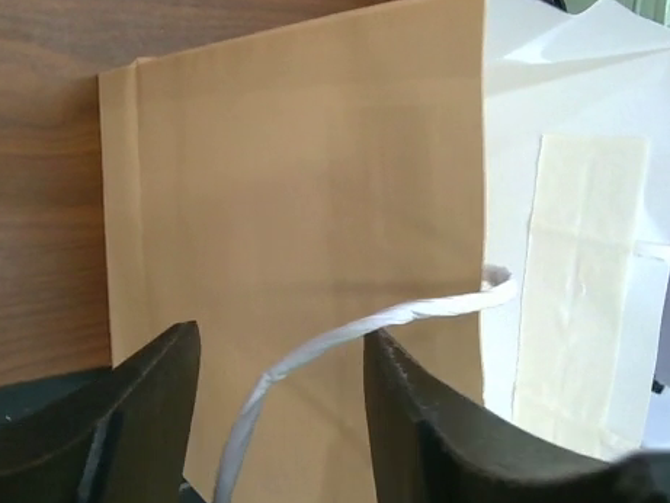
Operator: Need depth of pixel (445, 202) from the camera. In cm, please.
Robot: 14.7 centimetres
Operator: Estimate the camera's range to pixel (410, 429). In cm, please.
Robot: 8.6 centimetres
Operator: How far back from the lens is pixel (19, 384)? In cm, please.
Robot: 32.4 centimetres
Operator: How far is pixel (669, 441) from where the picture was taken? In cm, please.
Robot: 46.9 centimetres
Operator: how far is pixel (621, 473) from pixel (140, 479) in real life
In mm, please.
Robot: 81 millimetres
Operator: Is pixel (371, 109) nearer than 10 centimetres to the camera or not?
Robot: no
